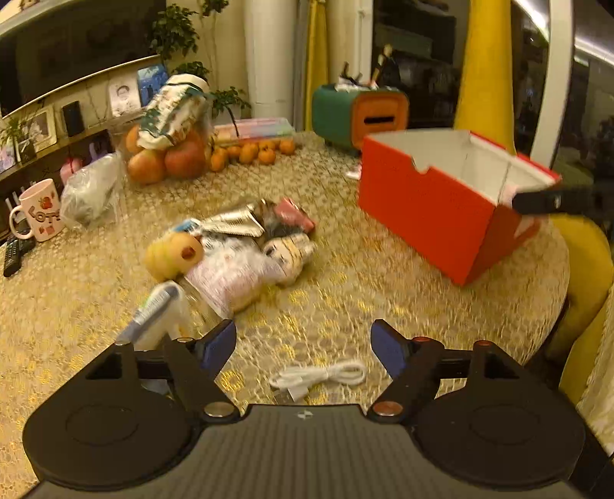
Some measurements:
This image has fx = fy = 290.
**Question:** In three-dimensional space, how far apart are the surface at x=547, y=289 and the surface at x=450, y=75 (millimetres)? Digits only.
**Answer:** 2485

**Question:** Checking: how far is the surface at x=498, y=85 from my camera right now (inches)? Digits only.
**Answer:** 19.0

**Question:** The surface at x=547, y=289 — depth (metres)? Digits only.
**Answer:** 0.278

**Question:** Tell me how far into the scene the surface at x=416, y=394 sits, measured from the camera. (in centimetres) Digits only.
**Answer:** 6.3

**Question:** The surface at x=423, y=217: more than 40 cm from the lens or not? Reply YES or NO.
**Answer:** NO.

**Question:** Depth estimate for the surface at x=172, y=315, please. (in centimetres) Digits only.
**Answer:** 19.7

